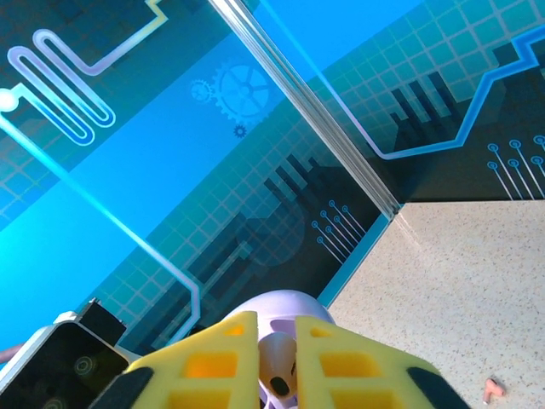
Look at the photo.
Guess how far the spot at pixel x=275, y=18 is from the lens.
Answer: ~71.2 centimeters
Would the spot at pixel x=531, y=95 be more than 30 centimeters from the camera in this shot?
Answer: yes
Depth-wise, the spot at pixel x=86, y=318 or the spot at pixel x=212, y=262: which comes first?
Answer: the spot at pixel x=86, y=318
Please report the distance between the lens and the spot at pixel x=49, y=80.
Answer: ~61.9 centimeters
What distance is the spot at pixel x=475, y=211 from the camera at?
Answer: ~67.9 centimeters
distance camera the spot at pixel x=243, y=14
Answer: ~73.7 centimeters
